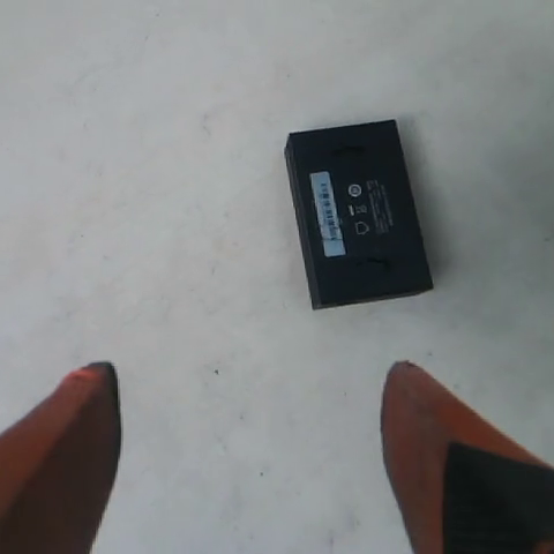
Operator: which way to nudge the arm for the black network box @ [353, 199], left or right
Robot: Right.
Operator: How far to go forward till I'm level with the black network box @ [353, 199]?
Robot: 0.152 m.
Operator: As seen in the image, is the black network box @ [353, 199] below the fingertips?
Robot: No.
